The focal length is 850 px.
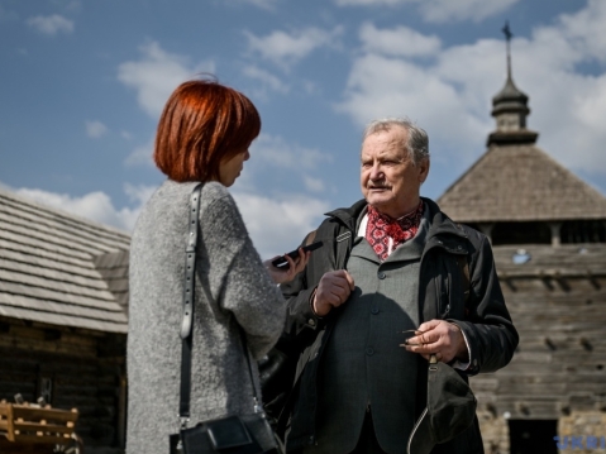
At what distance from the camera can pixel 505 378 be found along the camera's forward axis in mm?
22669

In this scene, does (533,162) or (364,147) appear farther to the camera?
(533,162)

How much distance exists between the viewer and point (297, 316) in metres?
3.10

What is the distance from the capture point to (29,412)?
28.2 ft

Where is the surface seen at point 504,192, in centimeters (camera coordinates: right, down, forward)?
(580, -98, 2432)

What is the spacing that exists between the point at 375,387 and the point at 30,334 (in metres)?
10.1

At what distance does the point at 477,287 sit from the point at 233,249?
124cm

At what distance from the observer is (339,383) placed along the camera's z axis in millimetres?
3043

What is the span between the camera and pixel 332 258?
3.26 m

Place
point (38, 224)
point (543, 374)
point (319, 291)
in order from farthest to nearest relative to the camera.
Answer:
point (543, 374)
point (38, 224)
point (319, 291)

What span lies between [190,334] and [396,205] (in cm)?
131

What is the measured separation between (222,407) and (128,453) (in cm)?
30

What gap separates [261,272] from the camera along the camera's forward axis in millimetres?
2286

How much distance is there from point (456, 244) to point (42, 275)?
10.9 metres

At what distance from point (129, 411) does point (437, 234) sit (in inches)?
53.0

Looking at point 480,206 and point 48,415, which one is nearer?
point 48,415

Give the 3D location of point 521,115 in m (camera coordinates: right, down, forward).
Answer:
(6.99, -3.55, 26.91)

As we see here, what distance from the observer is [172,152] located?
2.36 m

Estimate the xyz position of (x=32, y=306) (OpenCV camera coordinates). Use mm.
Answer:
(-3714, 1093, 11745)

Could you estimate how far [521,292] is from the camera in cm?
2335

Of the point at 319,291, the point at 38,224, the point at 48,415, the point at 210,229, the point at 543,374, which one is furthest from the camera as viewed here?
the point at 543,374

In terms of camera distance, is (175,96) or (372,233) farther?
(372,233)

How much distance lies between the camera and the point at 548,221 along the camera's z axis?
2399 centimetres
